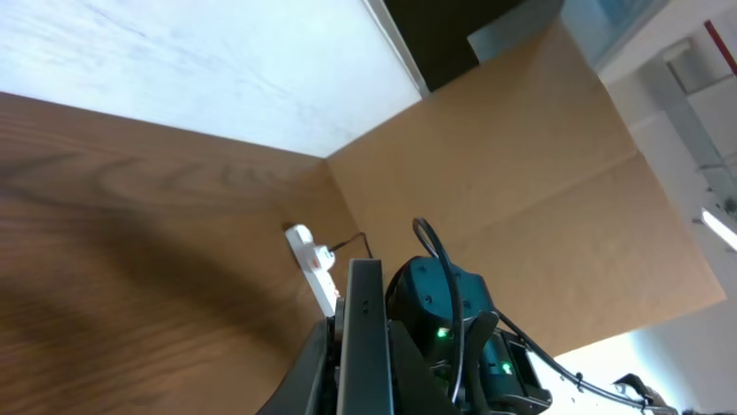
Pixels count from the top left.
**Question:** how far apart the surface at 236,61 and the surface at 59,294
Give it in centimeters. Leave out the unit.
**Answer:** 35.2

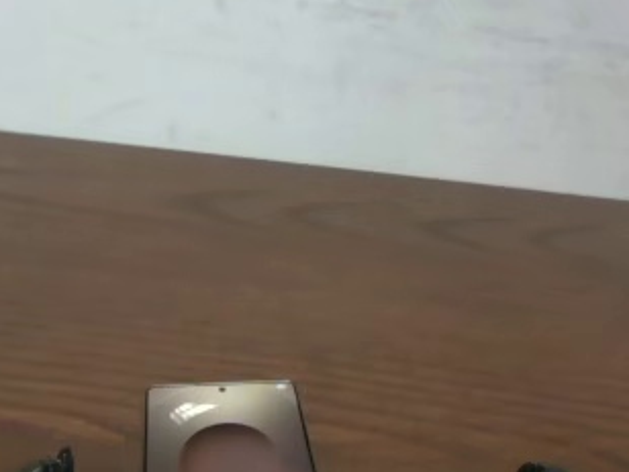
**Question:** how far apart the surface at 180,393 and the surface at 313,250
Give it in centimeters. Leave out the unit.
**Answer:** 18.6

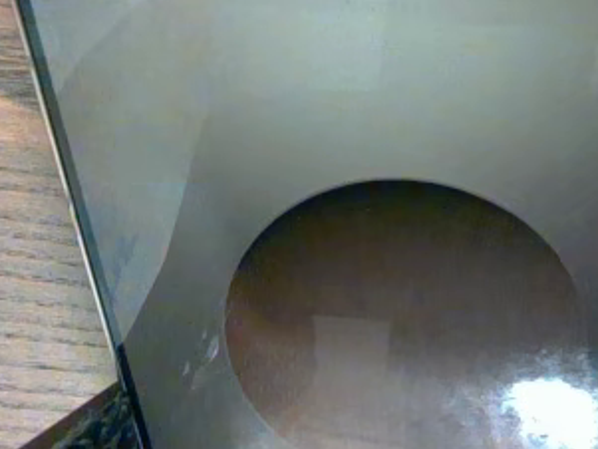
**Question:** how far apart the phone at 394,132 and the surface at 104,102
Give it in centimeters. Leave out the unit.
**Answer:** 3.4

